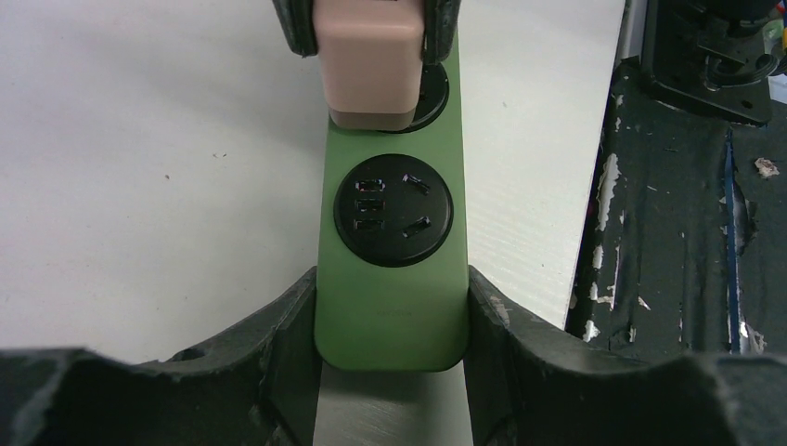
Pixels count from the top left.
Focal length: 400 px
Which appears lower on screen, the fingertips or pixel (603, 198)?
the fingertips

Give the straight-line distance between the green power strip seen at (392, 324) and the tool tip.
3.6 cm

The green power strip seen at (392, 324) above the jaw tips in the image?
no

